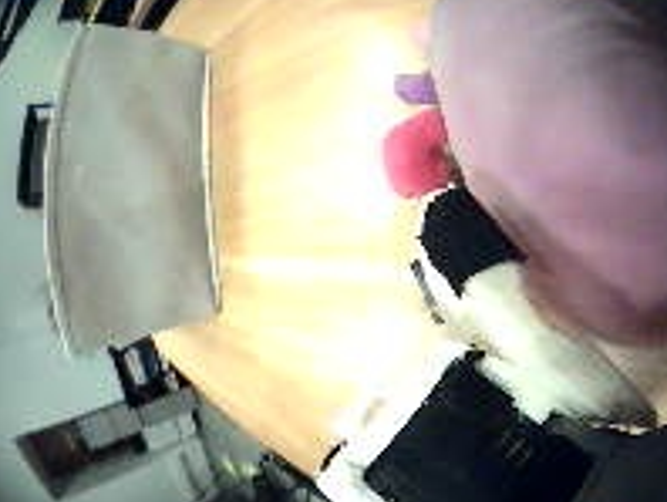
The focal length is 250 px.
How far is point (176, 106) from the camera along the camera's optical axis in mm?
217

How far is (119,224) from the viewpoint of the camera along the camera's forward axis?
17.6 cm

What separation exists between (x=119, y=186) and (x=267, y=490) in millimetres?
2582

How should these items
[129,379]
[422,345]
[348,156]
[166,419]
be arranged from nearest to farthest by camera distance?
[422,345] < [348,156] < [129,379] < [166,419]

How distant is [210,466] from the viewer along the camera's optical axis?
248.2 cm

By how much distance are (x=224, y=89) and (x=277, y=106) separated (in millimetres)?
103

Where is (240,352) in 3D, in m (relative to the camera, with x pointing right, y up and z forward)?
(-0.097, -0.104, 0.242)

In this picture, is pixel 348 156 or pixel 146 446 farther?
pixel 146 446

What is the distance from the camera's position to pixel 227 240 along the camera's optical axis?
23.9 centimetres

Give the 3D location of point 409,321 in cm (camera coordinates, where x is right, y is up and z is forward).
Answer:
(4.2, -3.7, 13.3)

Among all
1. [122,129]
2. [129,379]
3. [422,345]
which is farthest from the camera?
[129,379]

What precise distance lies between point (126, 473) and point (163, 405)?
1.05 meters

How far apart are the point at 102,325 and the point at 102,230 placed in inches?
3.21

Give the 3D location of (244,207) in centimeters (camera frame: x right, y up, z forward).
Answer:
(-7.7, 4.0, 21.7)

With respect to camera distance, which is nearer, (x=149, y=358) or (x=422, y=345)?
(x=422, y=345)

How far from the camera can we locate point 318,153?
0.16 metres

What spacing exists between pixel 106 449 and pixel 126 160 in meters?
3.71

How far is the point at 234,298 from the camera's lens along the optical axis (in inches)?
9.41

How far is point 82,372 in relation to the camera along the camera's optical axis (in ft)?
4.72

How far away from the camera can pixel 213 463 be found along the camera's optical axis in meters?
2.53

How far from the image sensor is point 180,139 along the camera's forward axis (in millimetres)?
222

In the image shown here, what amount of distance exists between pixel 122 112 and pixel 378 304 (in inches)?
10.73

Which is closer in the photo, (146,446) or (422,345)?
(422,345)
